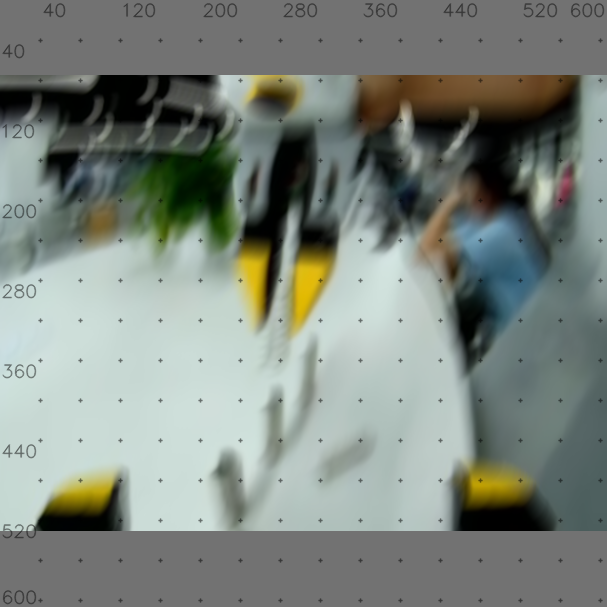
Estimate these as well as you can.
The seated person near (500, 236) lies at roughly 0.858 m from the camera.
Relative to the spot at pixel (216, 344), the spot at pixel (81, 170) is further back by 3.981 m.
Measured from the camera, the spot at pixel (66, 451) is 0.207 m away.
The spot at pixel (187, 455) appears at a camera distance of 0.232 m.
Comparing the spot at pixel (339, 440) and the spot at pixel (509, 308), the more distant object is the spot at pixel (509, 308).
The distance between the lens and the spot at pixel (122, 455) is 0.218 m.
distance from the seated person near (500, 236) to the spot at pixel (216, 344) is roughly 0.896 m
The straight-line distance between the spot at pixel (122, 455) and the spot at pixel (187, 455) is 0.059 m.
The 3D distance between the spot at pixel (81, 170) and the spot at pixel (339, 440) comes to 6.247 m.
